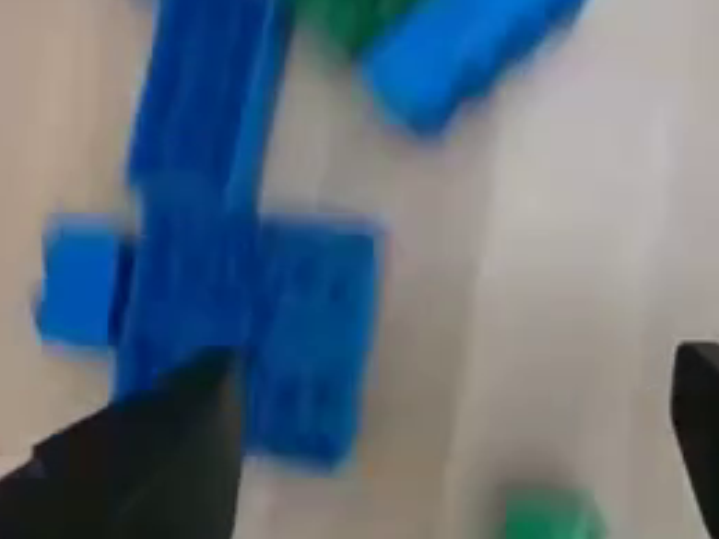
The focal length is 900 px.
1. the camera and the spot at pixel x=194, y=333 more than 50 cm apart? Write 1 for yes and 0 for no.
0
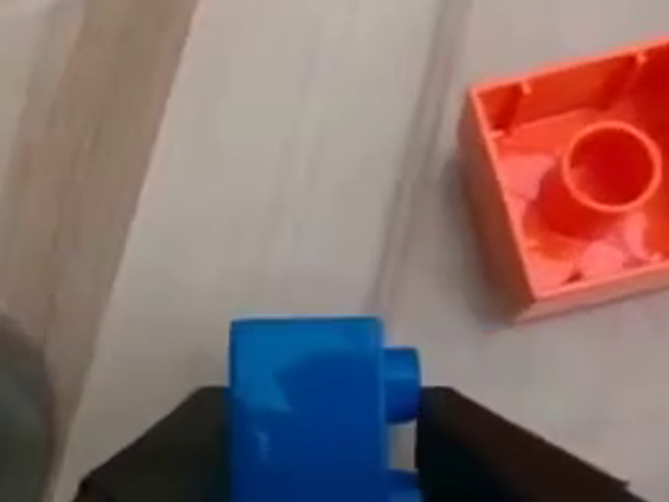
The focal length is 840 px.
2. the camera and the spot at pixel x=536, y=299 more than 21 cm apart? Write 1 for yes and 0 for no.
0
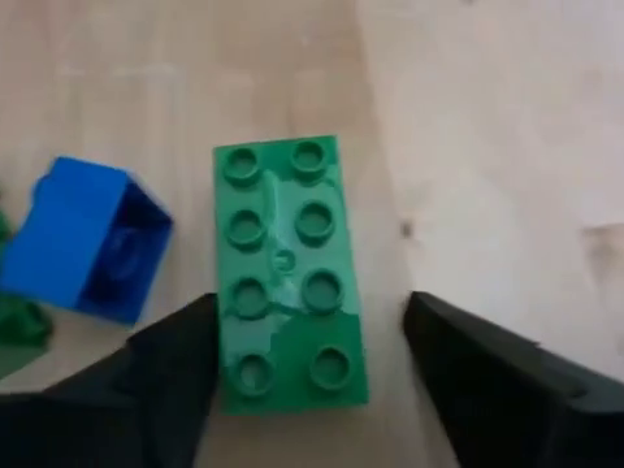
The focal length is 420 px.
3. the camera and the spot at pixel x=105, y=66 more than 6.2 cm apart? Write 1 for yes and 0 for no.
1
